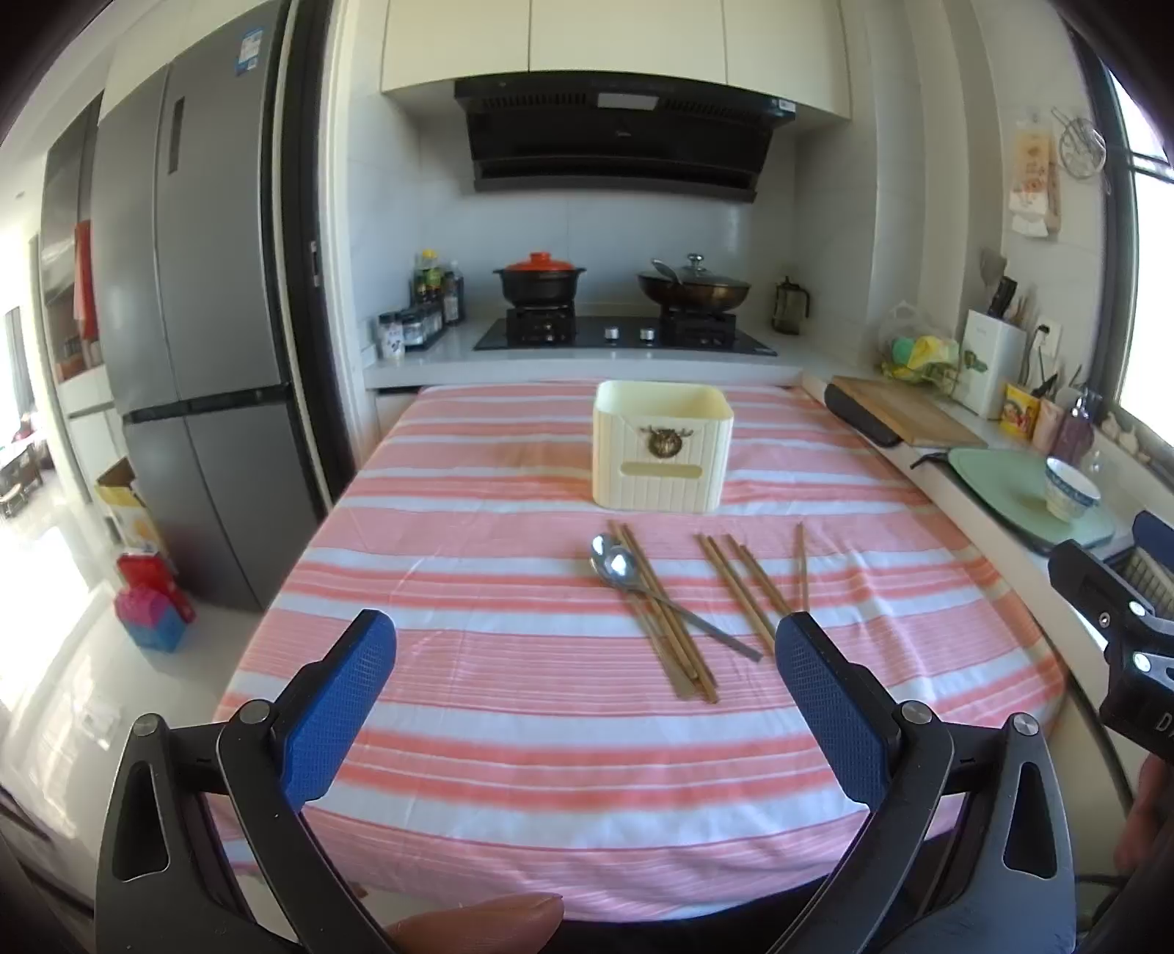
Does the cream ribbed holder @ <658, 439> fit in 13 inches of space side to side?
yes

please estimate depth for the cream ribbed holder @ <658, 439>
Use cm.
Looks like 49.9 centimeters.

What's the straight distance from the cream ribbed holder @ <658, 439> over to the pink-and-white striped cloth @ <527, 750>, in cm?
That's roughly 34.6 centimeters.

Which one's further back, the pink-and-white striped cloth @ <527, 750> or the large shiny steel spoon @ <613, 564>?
I think the large shiny steel spoon.

